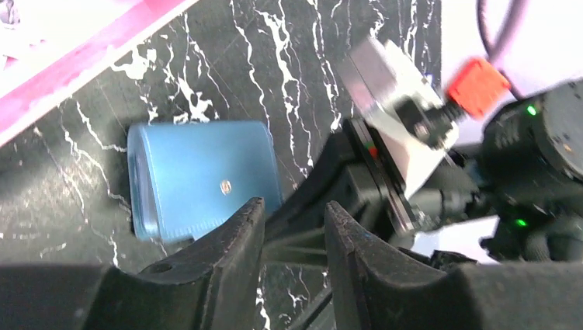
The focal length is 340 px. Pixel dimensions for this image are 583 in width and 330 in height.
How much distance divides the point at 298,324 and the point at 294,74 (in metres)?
0.289

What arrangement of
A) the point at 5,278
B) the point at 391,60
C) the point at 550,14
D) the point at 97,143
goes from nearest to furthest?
the point at 5,278, the point at 391,60, the point at 97,143, the point at 550,14

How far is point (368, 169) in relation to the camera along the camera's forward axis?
185 millimetres

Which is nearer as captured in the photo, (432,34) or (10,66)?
(10,66)

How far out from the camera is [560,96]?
0.160 metres

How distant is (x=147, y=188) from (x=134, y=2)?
112 mm

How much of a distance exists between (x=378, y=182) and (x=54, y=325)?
0.164m

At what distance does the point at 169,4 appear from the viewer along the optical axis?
0.162 metres

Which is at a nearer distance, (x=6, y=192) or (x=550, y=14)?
(x=6, y=192)

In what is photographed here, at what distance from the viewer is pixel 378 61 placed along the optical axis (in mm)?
148

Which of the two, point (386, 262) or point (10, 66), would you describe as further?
point (10, 66)

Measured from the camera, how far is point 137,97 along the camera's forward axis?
0.707 feet

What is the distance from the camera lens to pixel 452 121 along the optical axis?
0.140 meters

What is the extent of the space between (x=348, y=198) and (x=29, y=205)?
17.4 centimetres

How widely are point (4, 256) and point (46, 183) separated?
0.042 m

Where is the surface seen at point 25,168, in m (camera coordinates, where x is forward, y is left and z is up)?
(0.179, 0.141, -0.002)

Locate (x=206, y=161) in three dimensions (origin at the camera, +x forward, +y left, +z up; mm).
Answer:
(226, 56, 3)

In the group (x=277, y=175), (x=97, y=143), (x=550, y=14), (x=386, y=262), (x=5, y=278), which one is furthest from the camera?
(x=550, y=14)

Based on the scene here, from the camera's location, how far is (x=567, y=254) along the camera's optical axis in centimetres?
20.5

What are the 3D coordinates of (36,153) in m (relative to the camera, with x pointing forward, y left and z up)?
(0.181, 0.137, 0.006)

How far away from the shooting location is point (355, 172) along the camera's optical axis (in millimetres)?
182

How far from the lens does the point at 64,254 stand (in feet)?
0.656

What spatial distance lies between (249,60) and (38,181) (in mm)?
169
